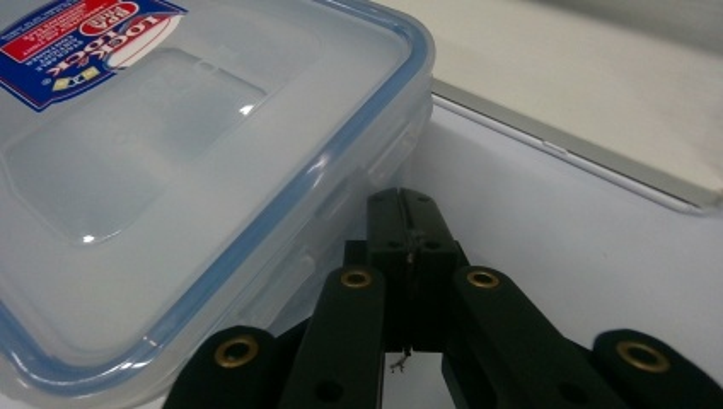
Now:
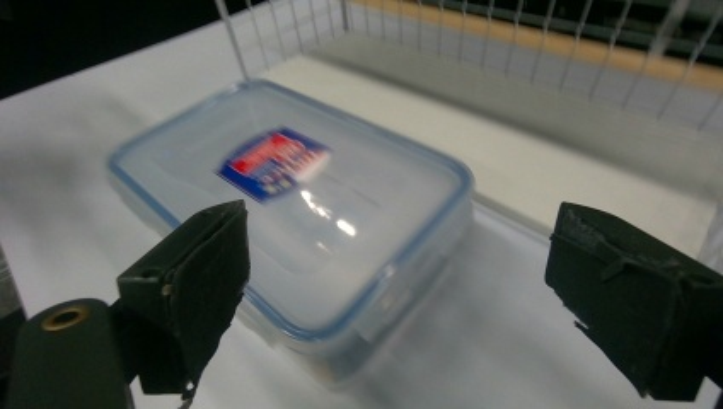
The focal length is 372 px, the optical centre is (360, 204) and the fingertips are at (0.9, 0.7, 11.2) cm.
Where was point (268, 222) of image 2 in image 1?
[43, 142]
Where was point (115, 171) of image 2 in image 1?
out of view
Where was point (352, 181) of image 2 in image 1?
[219, 57]
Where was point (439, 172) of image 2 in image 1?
[375, 37]
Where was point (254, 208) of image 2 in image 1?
[22, 120]
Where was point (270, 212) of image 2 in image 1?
[51, 123]
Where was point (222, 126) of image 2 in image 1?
out of view
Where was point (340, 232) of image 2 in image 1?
[185, 145]
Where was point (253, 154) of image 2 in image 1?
[44, 25]
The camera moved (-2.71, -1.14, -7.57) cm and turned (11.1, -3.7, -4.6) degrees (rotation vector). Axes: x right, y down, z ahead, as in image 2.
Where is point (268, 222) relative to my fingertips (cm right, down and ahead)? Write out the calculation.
In image 1: (43, 142)
Lens distortion: small
Without the rotation = (43, 142) rotated by (-11.1, 3.7, 4.6) degrees = (90, 193)
Parallax in x = 90 - 268 = -178 px
Pixels from centre = 90 - 360 = -270 px
Depth = (focal length * move right - pixels from centre * move ahead) / parallax = (372 * (-2.71) - (-270) * (-7.57)) / (-178) = (-1008.12 - 2043.9) / (-178) = -3052.02 / (-178) = 17.1 cm
Right of the camera = (x - centre x) * depth / focal length = (268 - 360) * 17.1 / 372 = -4.2 cm
Down from the camera = (y - centre y) * depth / focal length = (222 - 204) * 17.1 / 372 = 0.8 cm
Offset = (right, down, depth) - fingertips = (-4.2, 0.8, 17.1) - (0.9, 0.7, 11.2) = (-5.1, 0.1, 5.9) cm
Between the fingers? no
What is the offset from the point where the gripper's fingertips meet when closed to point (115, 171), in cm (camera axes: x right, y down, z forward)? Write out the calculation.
In image 1: out of view, so can't triangulate
Estimated depth ~ 21.2 cm
Right of the camera = (x - centre x) * depth / focal length = (115 - 360) * 21.2 / 372 = -14.0 cm
Down from the camera = (y - centre y) * depth / focal length = (171 - 204) * 21.2 / 372 = -1.9 cm
Offset = (right, down, depth) - fingertips = (-14.0, -1.9, 21.2) - (0.9, 0.7, 11.2) = (-14.9, -2.6, 10.0) cm
Between the fingers? no
